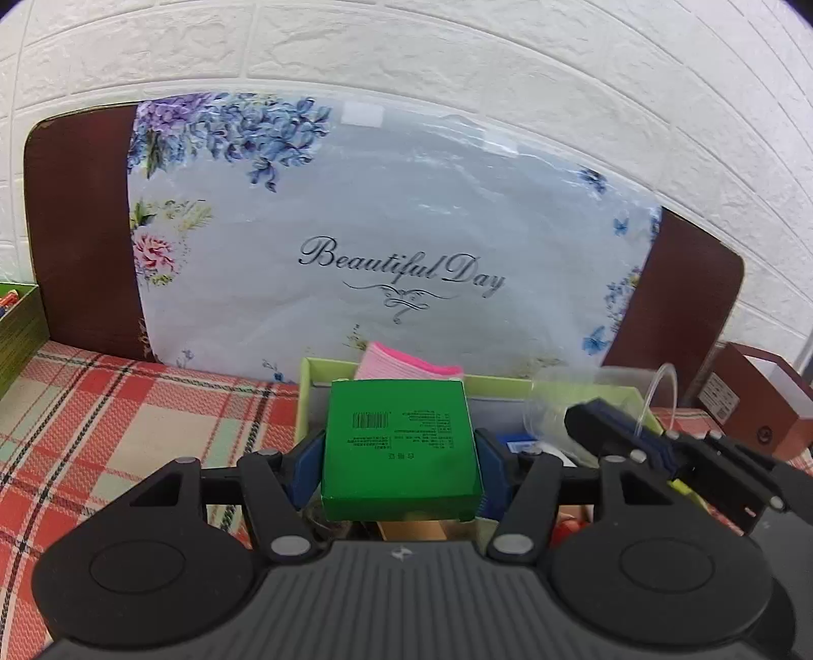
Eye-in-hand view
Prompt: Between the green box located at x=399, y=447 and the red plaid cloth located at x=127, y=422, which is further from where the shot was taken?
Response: the red plaid cloth

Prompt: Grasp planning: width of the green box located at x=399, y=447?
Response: approx. 5.5 centimeters

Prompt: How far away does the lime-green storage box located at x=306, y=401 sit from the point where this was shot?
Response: approx. 21.8 centimeters

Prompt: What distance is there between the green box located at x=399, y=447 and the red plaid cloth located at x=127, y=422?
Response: approx. 27.3 centimeters

